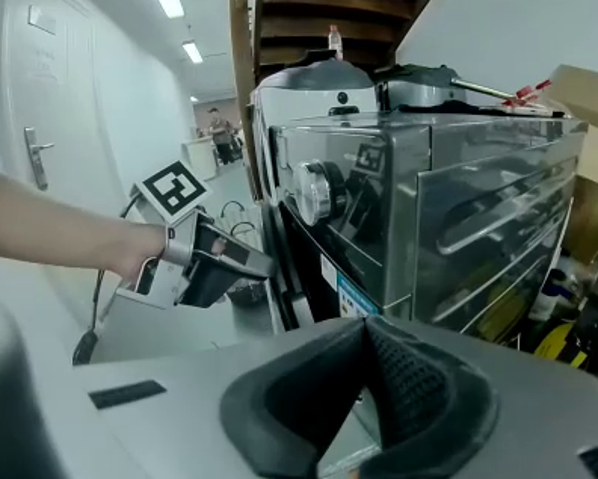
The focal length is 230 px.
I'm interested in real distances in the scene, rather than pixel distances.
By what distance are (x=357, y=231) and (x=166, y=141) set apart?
3935 mm

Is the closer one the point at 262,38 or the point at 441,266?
the point at 441,266

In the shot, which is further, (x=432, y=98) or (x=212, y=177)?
(x=212, y=177)

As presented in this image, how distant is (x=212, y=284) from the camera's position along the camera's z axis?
300mm

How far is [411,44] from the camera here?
130.4 cm

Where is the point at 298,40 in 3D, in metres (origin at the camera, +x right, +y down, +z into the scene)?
(-0.103, -1.483, 1.379)

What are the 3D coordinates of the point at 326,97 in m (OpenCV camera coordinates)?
(0.086, -0.564, 0.807)

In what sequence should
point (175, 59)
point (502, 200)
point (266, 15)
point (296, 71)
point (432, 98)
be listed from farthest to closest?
point (175, 59)
point (266, 15)
point (432, 98)
point (296, 71)
point (502, 200)

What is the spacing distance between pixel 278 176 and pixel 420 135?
36.5 cm

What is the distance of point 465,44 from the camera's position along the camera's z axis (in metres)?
0.89

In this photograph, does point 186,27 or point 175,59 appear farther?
point 175,59

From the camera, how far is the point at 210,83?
3.83m

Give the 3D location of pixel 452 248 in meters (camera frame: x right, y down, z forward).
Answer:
(0.127, 0.011, 0.164)

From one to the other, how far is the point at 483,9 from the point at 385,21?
0.84 m

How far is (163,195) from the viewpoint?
23.9 centimetres

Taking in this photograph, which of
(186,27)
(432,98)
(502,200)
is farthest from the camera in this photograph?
(186,27)

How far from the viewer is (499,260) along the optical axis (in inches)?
8.28

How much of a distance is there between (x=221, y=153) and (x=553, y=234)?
16.145 ft

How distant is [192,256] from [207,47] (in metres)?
4.97

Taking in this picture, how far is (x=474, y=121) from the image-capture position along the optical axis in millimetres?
116

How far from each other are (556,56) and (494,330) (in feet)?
4.75

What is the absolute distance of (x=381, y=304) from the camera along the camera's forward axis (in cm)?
17.4

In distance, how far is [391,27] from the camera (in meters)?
1.33
